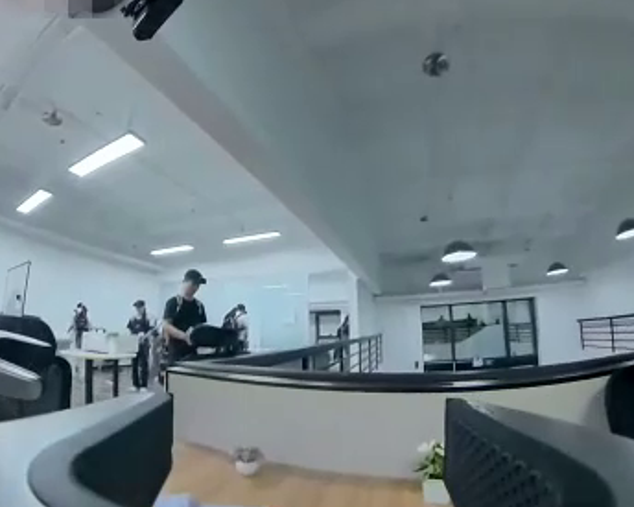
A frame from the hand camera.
> Between pixel 312,212 and pixel 205,85, what's closest to the camera?
Pixel 205,85
> At what distance from the camera does pixel 172,137 appear?
8.3 feet
> For the log: distance between pixel 404,82 and pixel 470,131?
3.1 feet
> Figure out whether pixel 470,131 or pixel 367,452 is nearer the camera.
Pixel 367,452
> In this image, is pixel 524,78 over 10 feet away from the camera? True or false?
False
> Pixel 404,82 — depth?
6.5 feet
